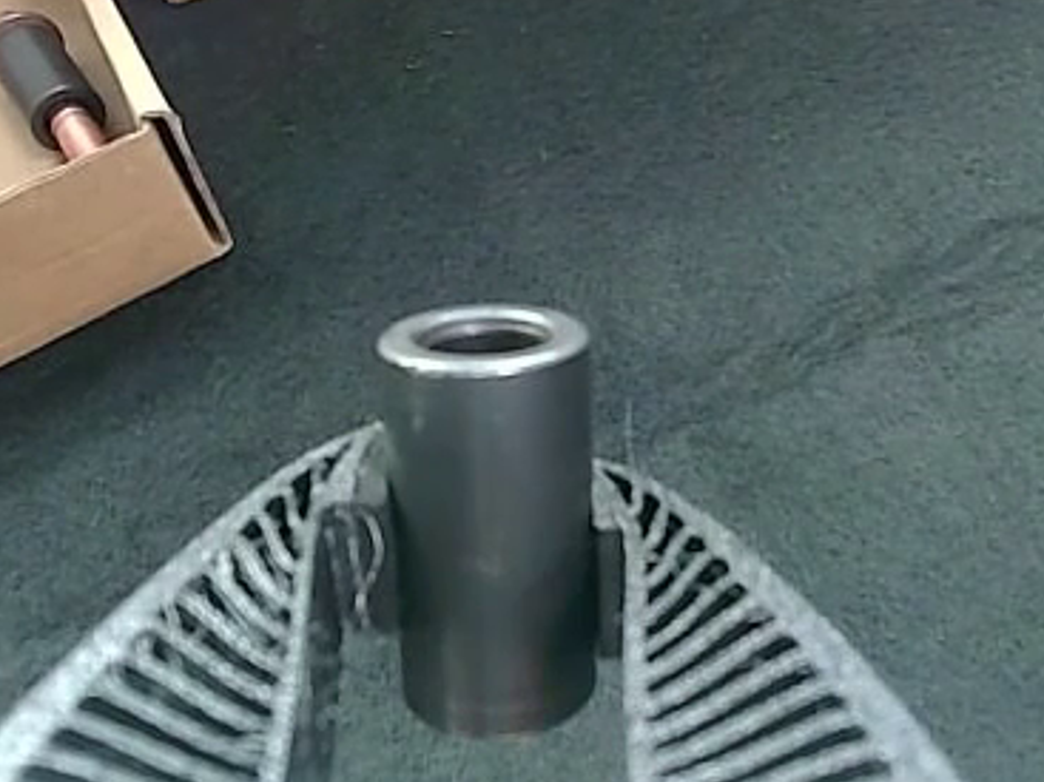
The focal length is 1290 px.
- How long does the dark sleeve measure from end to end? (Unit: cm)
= 4.1
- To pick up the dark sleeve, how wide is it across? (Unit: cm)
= 1.8
